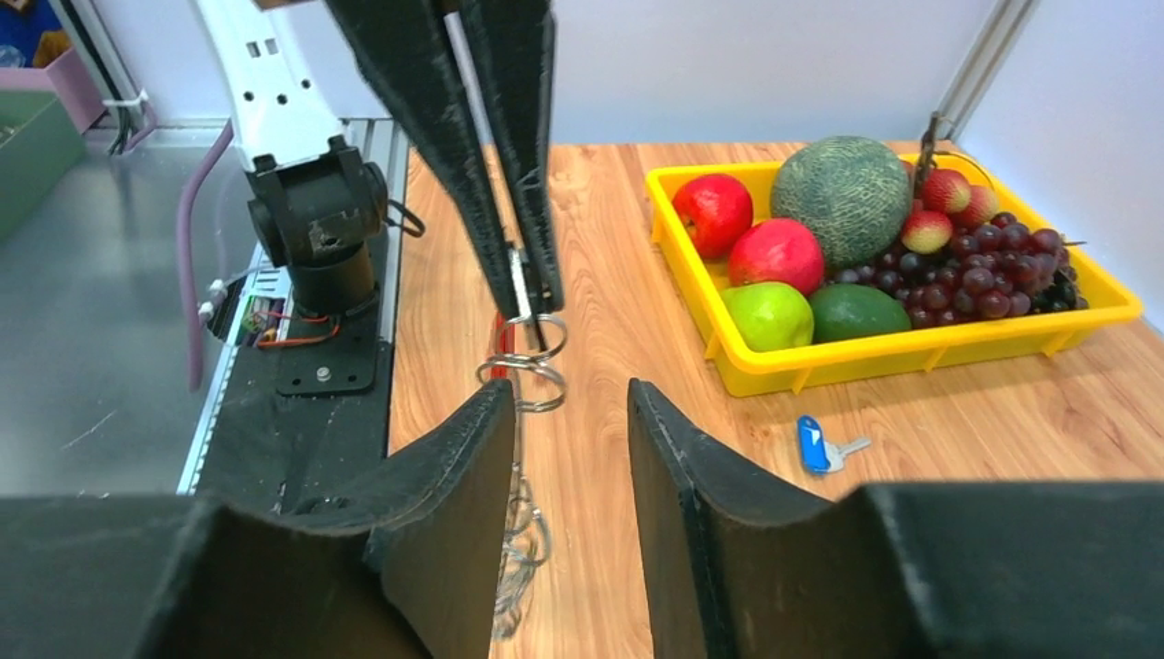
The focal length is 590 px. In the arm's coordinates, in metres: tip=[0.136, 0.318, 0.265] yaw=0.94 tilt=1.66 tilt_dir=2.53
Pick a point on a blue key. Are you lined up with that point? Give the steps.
Blue key: at (814, 459)
Spot straight below the gripper: below the image
Error right in the image ≈ 0.202 m
Error up in the image ≈ 0.141 m
Image right, in the arm's axes = (cos(yaw), sin(yaw)) = (cos(0.94), sin(0.94)) = (0.590, 0.808)
Image up, in the arm's axes = (-sin(yaw), cos(yaw)) = (-0.808, 0.590)
Move = error right × image right + error up × image up = 0.202 × (0.590, 0.808) + 0.141 × (-0.808, 0.590) = (0.005, 0.246) m
Target = tip + move = (0.136, 0.318) + (0.005, 0.246) = (0.141, 0.564) m
Distance to move = √(0.005² + 0.246²) = 0.246 m
Lined up (within 0.02 m)? 0.246 ≥ 0.02, so no
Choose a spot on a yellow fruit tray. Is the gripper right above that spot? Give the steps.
Yellow fruit tray: at (914, 350)
Spot straight below the gripper: below the image
Error right in the image ≈ 0.293 m
Error up in the image ≈ 0.223 m
Image right, in the arm's axes = (cos(yaw), sin(yaw)) = (cos(0.94), sin(0.94)) = (0.590, 0.808)
Image up, in the arm's axes = (-sin(yaw), cos(yaw)) = (-0.808, 0.590)
Move = error right × image right + error up × image up = 0.293 × (0.590, 0.808) + 0.223 × (-0.808, 0.590) = (-0.007, 0.368) m
Target = tip + move = (0.136, 0.318) + (-0.007, 0.368) = (0.129, 0.686) m
Distance to move = √((-0.007)² + 0.368²) = 0.368 m
Lined up (within 0.02 m)? 0.368 ≥ 0.02, so no
